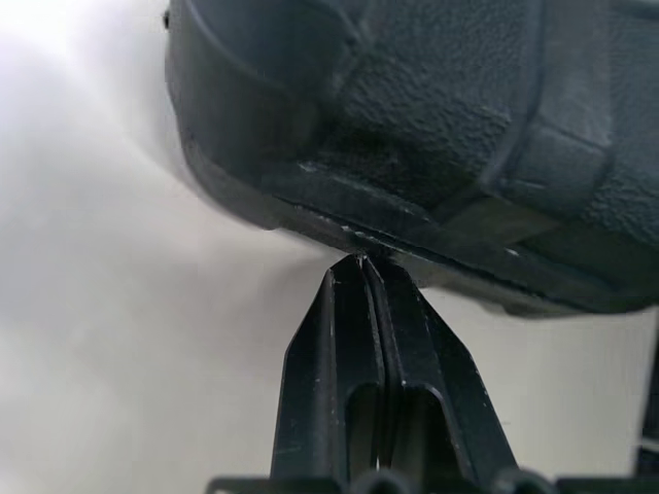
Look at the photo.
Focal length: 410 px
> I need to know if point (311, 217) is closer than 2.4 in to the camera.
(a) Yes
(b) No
b
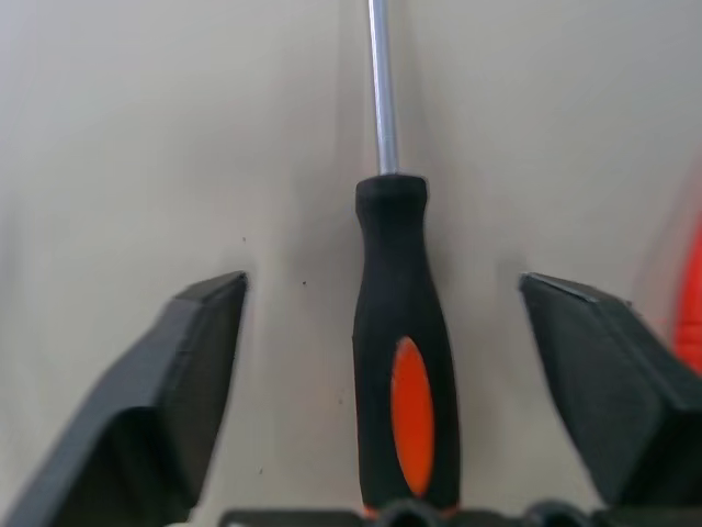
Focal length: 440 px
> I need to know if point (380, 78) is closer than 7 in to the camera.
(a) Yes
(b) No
a
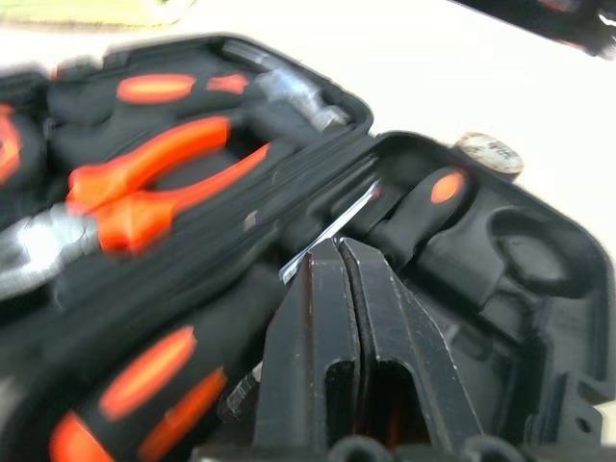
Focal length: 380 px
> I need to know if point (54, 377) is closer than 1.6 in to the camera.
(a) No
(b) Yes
a
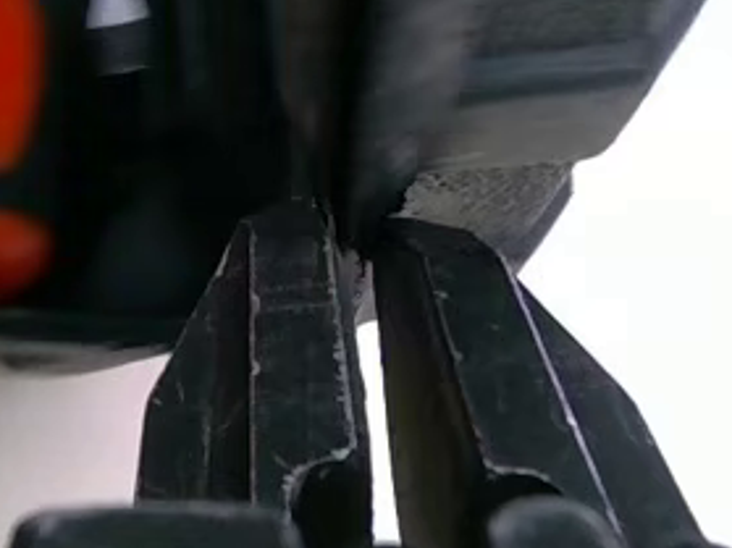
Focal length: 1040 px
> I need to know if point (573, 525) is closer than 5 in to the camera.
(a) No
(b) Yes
b
